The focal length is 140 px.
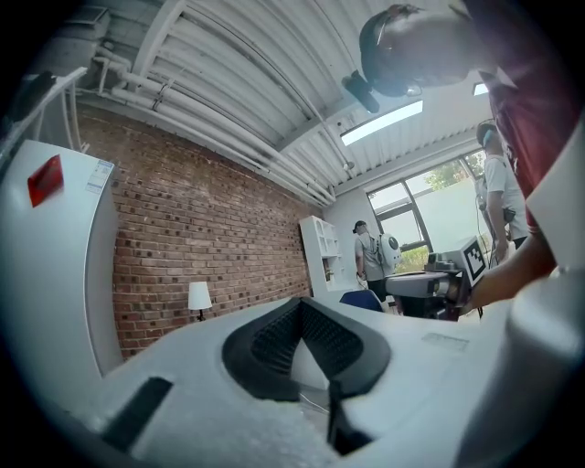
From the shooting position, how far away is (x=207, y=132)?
107.5 centimetres

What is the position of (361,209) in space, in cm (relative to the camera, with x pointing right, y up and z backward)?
(149.0, 49.1, -287.7)

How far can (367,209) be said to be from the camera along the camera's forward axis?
2804 mm

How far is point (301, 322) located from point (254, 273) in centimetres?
137.0

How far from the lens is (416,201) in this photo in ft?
8.252

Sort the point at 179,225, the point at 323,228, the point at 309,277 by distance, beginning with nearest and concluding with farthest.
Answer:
the point at 179,225, the point at 309,277, the point at 323,228

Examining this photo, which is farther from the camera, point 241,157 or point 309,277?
point 309,277

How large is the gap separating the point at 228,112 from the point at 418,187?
12.768ft

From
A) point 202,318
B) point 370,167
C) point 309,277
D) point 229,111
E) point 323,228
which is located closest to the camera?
point 202,318

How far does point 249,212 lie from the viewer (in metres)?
1.570

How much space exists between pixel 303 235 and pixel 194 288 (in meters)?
1.706

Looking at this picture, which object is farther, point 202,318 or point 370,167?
point 370,167

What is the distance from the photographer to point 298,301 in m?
0.105

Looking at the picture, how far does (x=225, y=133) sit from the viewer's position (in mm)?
1177

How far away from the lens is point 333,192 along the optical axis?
312.8 cm

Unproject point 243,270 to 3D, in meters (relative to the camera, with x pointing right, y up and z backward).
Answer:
(-0.494, -0.373, -1.275)

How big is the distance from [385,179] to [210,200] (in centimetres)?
331.6

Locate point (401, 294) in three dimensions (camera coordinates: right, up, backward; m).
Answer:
(0.151, -0.089, -0.156)

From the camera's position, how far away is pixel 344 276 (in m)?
2.786

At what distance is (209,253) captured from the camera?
41.68 inches

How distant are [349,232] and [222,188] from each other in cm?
257.5

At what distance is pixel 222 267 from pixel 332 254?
1.809 m
